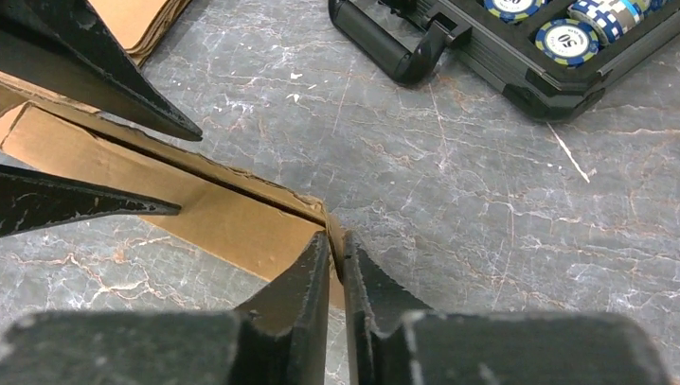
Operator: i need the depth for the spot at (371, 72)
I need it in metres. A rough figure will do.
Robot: 0.36 m
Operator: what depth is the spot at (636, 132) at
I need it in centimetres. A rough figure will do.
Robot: 30 cm
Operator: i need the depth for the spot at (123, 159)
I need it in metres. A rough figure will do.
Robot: 0.20 m
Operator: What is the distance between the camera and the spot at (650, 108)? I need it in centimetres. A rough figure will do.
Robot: 30 cm
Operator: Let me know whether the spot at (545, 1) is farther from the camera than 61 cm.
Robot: no
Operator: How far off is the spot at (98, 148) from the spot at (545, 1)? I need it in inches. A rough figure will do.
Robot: 12 in
